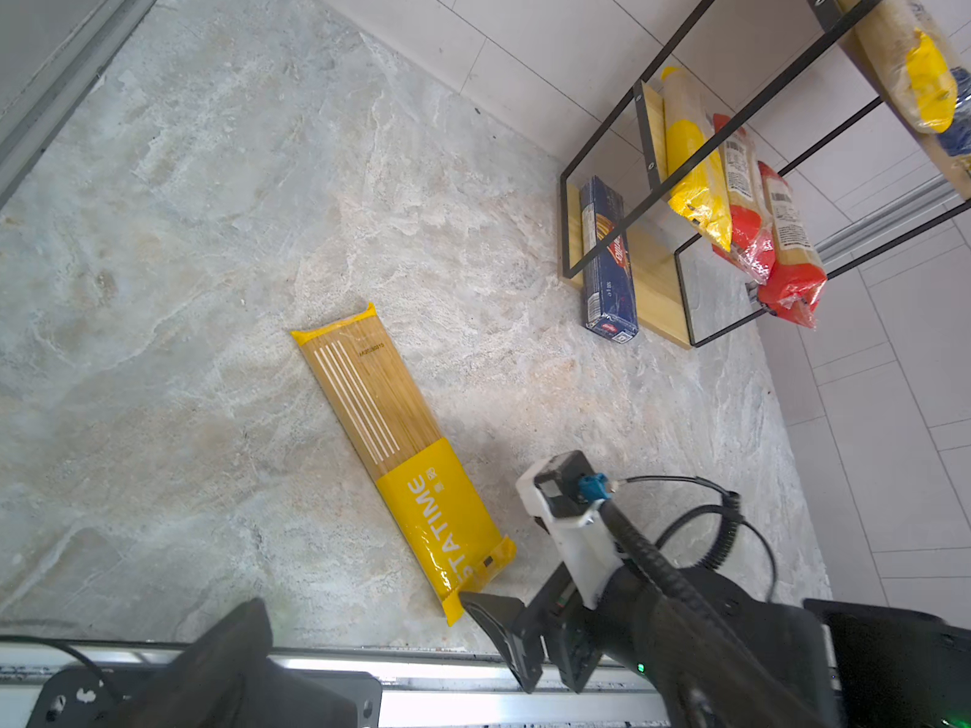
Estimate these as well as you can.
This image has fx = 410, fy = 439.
[INFO] required lateral move for the loose pack near (394, 433): left
[INFO] the loose pack near (394, 433) forward separation from fingertips along the gripper's pointing direction (centimeters): 24.3
